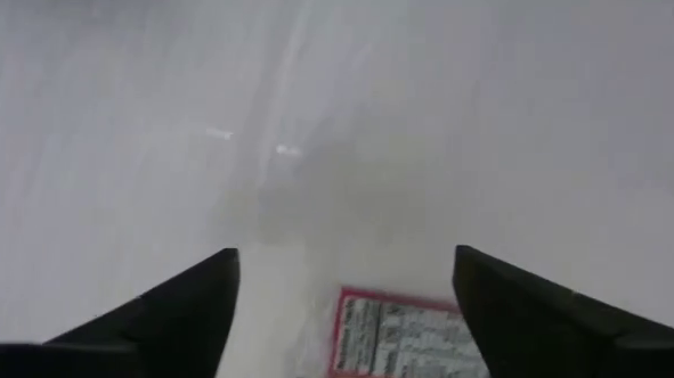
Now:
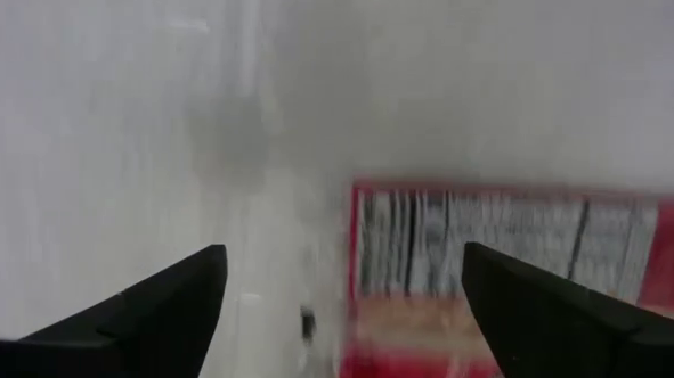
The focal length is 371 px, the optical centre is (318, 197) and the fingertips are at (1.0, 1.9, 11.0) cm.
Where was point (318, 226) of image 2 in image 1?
[313, 317]
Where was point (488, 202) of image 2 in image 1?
[431, 316]
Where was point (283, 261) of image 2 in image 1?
[283, 341]
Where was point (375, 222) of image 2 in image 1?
[353, 320]
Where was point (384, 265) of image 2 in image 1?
[357, 353]
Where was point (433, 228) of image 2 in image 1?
[392, 329]
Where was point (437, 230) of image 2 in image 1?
[395, 331]
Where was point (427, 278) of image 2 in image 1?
[386, 366]
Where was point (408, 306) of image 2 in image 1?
out of view
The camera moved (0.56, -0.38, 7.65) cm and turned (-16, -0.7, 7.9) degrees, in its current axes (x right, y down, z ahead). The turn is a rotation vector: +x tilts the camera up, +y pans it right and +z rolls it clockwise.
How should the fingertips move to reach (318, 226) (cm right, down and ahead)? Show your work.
Match in image 1: (313, 317)
Lens distortion: small, but the parallax is too slight for a reliable depth
Estimated depth ≈ 15.5 cm
Right of the camera = (x - centre x) · depth / focal length = (318 - 318) · 15.5 / 371 = 0.0 cm
Down from the camera = (y - centre y) · depth / focal length = (226 - 197) · 15.5 / 371 = 1.2 cm
Offset = (right, down, depth) - fingertips = (0.0, 1.2, 15.5) - (1.0, 1.9, 11.0) = (-1.0, -0.7, 4.5) cm
Would the fingertips close on that exact spot? no
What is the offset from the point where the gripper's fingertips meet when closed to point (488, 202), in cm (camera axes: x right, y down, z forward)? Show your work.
Match in image 1: (431, 316)
Lens distortion: small
Without the rotation = (431, 316) rotated by (16, 0.7, -7.9) degrees = (439, 193)
Disparity in x = 439 - 488 = -49 px
Pixels from centre = 439 - 318 = 121 px
Depth = (focal length · move right - pixels from centre · move ahead) / disparity = (371 · 0.56 - 121 · 7.65) / (-49) = (207.76 - 925.65) / (-49) = -717.89 / (-49) = 14.7 cm
Right of the camera = (x - centre x) · depth / focal length = (488 - 318) · 14.7 / 371 = 6.7 cm
Down from the camera = (y - centre y) · depth / focal length = (202 - 197) · 14.7 / 371 = 0.2 cm
Offset = (right, down, depth) - fingertips = (6.7, 0.2, 14.7) - (1.0, 1.9, 11.0) = (5.7, -1.7, 3.7) cm
Would the fingertips close on that exact spot? no
